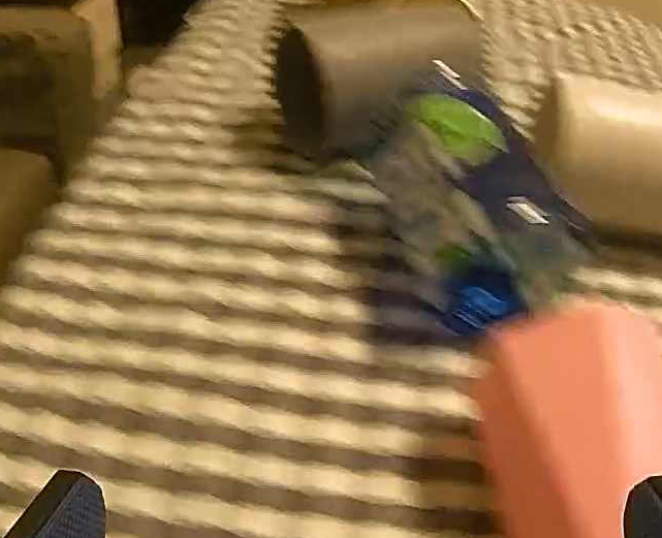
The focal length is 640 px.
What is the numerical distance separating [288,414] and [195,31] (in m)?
0.316

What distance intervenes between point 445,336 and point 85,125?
2.006 feet

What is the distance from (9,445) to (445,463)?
15.5 centimetres

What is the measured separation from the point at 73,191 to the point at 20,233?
1.369ft

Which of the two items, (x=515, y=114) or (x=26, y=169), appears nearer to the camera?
(x=515, y=114)

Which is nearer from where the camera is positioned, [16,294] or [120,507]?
[120,507]

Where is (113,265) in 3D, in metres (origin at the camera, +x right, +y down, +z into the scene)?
(-0.095, -0.002, 0.266)

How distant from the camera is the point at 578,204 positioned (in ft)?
0.883

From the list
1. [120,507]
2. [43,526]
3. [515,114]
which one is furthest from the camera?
[515,114]

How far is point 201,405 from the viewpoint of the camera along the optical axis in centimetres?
21.9

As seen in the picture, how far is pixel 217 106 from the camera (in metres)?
0.356

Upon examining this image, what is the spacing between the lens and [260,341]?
0.241 meters

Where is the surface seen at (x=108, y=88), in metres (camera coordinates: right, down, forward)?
(-0.504, -0.411, 1.340)

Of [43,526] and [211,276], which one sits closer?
[43,526]

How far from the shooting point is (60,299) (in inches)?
9.85

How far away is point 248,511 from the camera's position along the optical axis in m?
0.192

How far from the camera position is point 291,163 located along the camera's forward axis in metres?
0.321

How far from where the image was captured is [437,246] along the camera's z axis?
0.721ft

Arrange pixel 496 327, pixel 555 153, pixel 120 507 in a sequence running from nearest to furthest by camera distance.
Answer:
pixel 120 507 → pixel 496 327 → pixel 555 153

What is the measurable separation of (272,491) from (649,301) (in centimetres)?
18.8

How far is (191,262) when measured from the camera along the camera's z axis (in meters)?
0.268

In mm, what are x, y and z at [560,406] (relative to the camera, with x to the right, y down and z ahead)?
(63, 37, 163)

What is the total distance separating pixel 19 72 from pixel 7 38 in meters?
0.043
